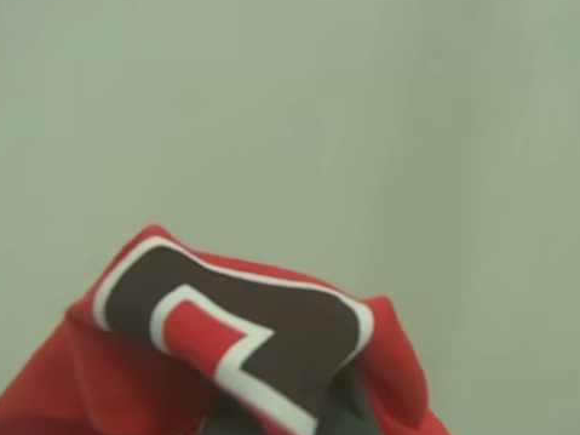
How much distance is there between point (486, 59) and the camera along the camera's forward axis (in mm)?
655

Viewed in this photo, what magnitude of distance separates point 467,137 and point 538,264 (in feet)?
0.802

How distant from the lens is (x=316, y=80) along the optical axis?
515 millimetres

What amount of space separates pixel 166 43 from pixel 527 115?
1.538 ft

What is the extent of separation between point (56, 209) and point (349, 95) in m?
0.265

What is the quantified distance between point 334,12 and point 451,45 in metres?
0.156

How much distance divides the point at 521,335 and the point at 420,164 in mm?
339

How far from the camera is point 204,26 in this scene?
44.8cm

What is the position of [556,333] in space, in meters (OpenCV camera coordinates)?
(0.405, 0.175, 0.866)

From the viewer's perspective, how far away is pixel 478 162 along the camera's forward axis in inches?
26.32

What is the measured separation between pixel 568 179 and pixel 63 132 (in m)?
0.674

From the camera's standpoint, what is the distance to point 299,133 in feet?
1.682

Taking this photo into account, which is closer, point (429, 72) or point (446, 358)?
point (429, 72)

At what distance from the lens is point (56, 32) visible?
392 mm

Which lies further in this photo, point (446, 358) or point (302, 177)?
point (446, 358)

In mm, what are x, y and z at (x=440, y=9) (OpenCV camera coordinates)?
(144, -198, 597)

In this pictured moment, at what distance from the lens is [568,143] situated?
0.803m

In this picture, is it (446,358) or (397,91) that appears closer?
(397,91)

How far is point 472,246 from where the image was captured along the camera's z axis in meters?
0.683

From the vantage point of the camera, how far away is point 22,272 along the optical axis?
1.325 feet

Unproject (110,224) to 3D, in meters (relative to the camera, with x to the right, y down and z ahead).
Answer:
(-0.129, 0.006, 0.434)
